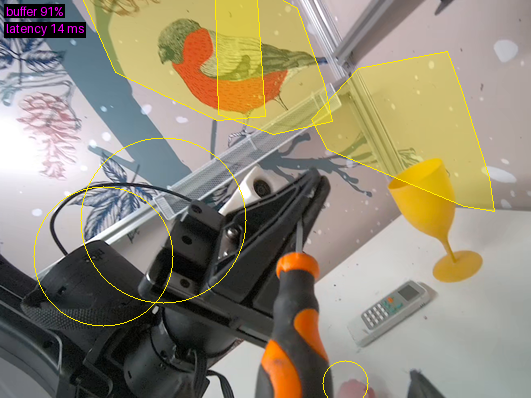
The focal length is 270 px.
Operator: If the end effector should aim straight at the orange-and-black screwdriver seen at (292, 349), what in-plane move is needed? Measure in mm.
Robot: left: 2 mm, up: 12 mm
